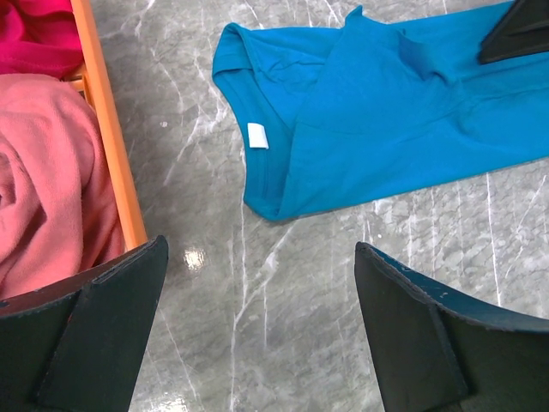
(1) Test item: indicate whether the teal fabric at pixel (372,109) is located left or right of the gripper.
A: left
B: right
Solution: B
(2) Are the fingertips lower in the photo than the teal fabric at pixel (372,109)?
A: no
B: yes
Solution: B
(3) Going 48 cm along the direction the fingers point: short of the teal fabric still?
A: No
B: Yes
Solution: A
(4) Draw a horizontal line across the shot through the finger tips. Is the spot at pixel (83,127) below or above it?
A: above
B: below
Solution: A
